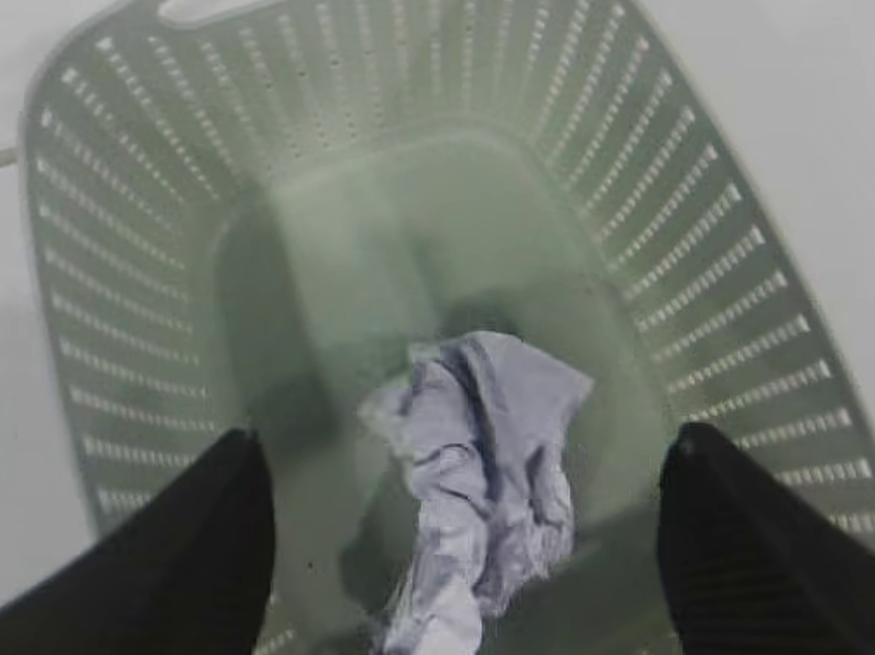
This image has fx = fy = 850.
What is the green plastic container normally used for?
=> It is normally used for holding or carrying things such as laundry.
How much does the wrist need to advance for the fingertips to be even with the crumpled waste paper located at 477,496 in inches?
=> 2.6
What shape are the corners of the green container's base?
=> Rounded
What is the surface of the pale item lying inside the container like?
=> It is crumpled, with many creases and folds.
